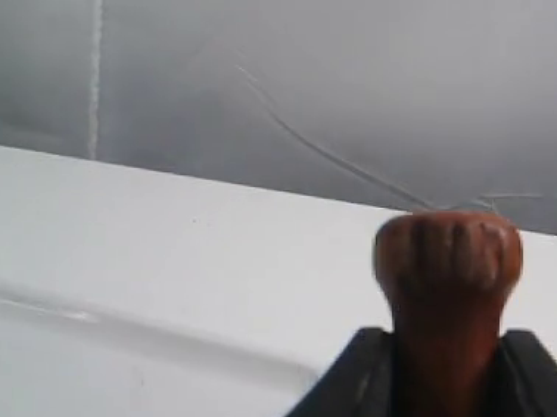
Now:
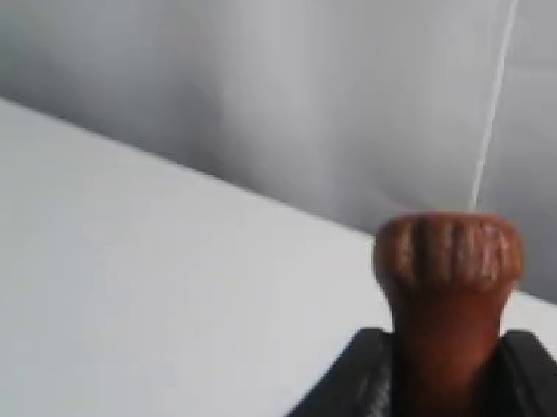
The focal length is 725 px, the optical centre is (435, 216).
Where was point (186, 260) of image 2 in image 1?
out of view
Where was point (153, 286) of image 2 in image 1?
out of view
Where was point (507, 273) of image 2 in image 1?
moved
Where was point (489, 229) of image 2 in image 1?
moved
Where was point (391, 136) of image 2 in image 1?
out of view
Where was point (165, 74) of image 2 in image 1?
out of view
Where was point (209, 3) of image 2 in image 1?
out of view
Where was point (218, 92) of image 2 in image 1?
out of view
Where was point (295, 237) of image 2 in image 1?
out of view
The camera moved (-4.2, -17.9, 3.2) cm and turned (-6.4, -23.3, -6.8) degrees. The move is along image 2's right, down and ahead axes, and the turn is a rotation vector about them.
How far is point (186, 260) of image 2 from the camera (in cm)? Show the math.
Same point in image 1: out of view, so can't triangulate
Estimated depth ≈ 56.7 cm
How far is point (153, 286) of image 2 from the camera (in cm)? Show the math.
Same point in image 1: out of view, so can't triangulate
Estimated depth ≈ 54.0 cm
